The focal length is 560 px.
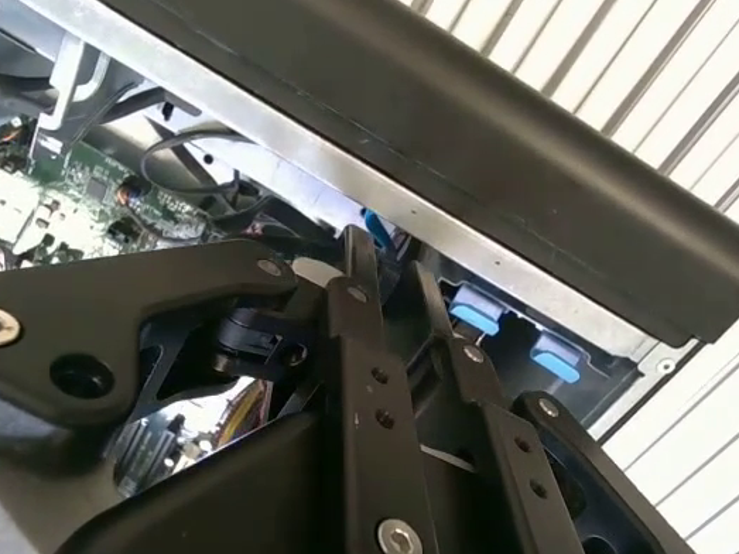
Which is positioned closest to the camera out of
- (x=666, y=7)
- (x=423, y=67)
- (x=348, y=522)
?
(x=348, y=522)

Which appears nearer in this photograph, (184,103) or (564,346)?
(564,346)

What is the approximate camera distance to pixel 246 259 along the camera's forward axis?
11.4 centimetres

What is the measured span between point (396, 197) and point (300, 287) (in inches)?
1.89

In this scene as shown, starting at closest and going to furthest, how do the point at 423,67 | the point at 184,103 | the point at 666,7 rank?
the point at 423,67
the point at 184,103
the point at 666,7

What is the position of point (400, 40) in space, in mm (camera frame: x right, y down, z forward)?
(8, -59, 142)

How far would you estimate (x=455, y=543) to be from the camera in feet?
0.246

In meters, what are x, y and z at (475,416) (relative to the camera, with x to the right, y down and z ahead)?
(0.019, 0.025, 0.098)

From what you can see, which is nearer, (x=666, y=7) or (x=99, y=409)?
(x=99, y=409)

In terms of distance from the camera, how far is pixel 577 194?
0.150 meters

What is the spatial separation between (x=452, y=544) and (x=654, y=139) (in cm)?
29.5

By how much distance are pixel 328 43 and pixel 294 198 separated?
96 mm

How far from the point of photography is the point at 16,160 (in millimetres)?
323

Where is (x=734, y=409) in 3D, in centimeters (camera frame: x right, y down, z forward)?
(23.9, 8.7, 36.3)

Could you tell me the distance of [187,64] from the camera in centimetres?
14.7

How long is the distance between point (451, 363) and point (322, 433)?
0.135 ft

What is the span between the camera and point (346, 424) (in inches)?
3.05

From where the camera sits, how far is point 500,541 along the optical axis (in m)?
0.075

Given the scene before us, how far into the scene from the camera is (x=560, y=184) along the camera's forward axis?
0.491 ft

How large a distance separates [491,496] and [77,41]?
0.512 feet

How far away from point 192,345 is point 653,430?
366mm

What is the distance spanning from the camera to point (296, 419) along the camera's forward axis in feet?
0.279

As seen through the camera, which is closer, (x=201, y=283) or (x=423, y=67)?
(x=201, y=283)
